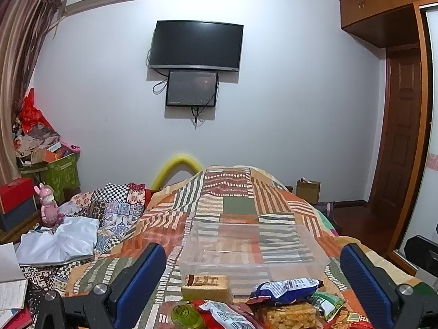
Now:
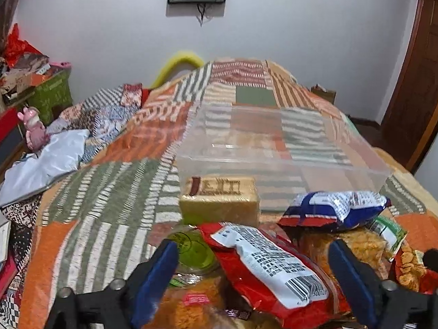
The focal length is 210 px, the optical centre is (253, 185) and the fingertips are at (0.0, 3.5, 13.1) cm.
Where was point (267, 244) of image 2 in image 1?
[228, 309]
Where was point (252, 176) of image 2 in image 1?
[228, 274]
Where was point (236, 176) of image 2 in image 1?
[216, 274]
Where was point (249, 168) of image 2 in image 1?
[229, 268]
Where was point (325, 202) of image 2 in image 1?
[267, 288]
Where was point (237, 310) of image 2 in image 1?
out of view
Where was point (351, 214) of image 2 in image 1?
[286, 293]
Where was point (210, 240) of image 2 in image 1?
[198, 308]
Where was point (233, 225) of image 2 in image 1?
[211, 301]
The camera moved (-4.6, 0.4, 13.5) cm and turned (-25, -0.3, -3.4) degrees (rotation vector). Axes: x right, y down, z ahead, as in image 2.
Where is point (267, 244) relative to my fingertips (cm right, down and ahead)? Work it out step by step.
In image 1: (228, 309)
Lens distortion: too large to triangulate
Estimated depth ≈ 13.4 cm
Right of the camera = (x - centre x) × depth / focal length = (267 - 253) × 13.4 / 210 = 0.9 cm
Down from the camera = (y - centre y) × depth / focal length = (244 - 185) × 13.4 / 210 = 3.8 cm
From the fingertips = (right, down, depth) - fingertips = (0.9, 3.8, 13.4) - (0.0, 3.5, 13.1) = (0.9, 0.3, 0.3) cm
If I closed now, would that point be between the fingertips? yes
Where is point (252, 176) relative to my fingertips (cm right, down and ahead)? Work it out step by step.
In image 1: (228, 274)
Lens distortion: too large to triangulate
Estimated depth ≈ 22.0 cm
Right of the camera = (x - centre x) × depth / focal length = (252 - 253) × 22.0 / 210 = -0.1 cm
Down from the camera = (y - centre y) × depth / focal length = (176 - 185) × 22.0 / 210 = -0.9 cm
From the fingertips = (right, down, depth) - fingertips = (-0.1, -0.9, 22.0) - (0.0, 3.5, 13.1) = (-0.1, -4.4, 8.9) cm
If I closed now, would that point be between the fingertips? no
